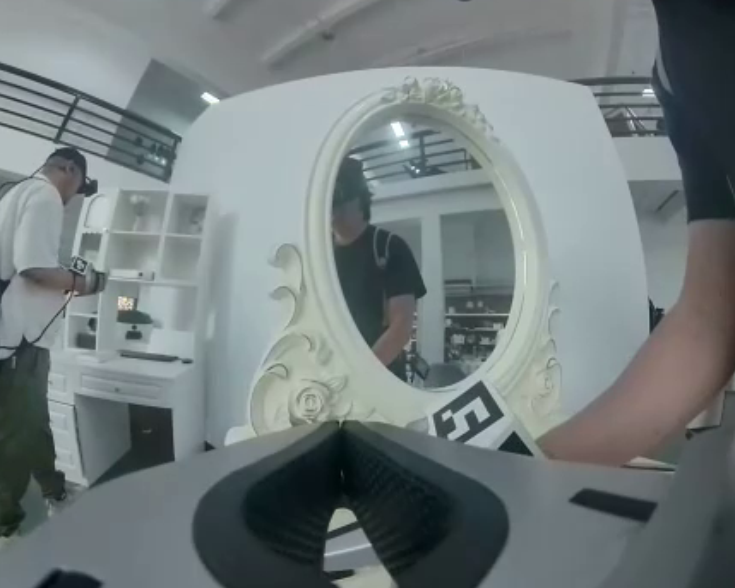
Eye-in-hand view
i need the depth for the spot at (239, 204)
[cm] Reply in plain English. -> Measured from the camera, the spot at (239, 204) is 169.1cm away.
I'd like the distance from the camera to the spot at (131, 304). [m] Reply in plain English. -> The estimated depth of the spot at (131, 304) from the camera is 1.491m.
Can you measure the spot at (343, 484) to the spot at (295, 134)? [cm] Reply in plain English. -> The spot at (343, 484) and the spot at (295, 134) are 193.9cm apart.
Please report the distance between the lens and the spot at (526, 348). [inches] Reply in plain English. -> In camera coordinates, the spot at (526, 348) has a depth of 19.9in.
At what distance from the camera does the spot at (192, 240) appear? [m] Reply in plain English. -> The spot at (192, 240) lies at roughly 1.466m from the camera.
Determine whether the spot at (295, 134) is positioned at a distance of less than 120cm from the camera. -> No
